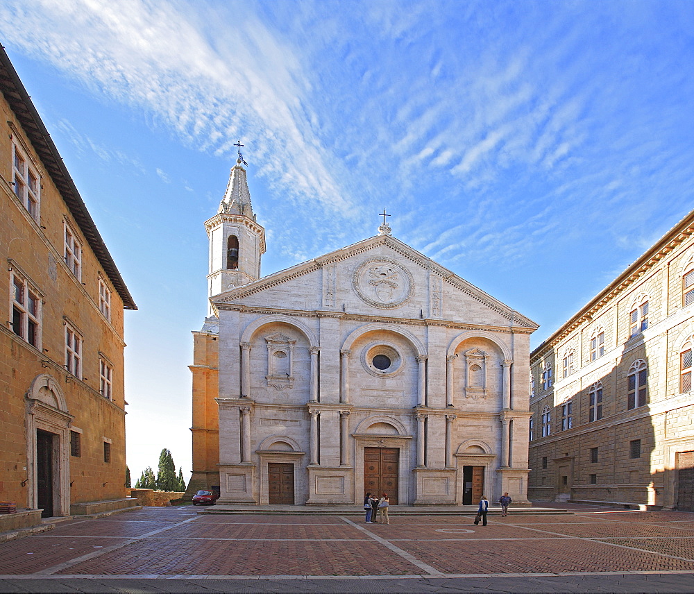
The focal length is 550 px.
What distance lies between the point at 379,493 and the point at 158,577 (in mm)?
20490

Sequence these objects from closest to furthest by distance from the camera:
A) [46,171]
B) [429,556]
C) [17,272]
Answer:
1. [429,556]
2. [17,272]
3. [46,171]

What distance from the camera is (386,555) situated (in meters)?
13.3

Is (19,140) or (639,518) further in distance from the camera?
(639,518)

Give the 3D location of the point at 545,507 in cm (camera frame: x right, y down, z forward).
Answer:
(1069, 1136, 2988)

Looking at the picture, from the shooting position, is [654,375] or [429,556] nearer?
[429,556]

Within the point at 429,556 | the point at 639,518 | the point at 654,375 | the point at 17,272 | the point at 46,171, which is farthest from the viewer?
the point at 654,375

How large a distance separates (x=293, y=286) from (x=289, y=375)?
4.80m

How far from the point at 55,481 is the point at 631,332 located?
31463mm

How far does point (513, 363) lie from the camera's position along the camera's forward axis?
103 feet

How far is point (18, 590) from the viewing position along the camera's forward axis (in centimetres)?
899

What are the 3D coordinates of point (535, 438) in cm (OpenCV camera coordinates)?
(1717, 1287, 5047)

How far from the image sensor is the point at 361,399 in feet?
98.1

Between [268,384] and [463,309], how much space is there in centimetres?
1174

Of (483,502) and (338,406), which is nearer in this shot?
(483,502)

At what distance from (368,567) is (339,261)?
68.3ft

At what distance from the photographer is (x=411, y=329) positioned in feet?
101

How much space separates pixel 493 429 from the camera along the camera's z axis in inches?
1214

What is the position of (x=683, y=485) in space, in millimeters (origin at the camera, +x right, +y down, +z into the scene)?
(16650, 9311, 27375)

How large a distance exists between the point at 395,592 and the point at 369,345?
2113 centimetres

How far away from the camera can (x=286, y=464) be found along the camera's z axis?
28578 millimetres

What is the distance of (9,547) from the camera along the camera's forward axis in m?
13.1

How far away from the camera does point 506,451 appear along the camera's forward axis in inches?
1194
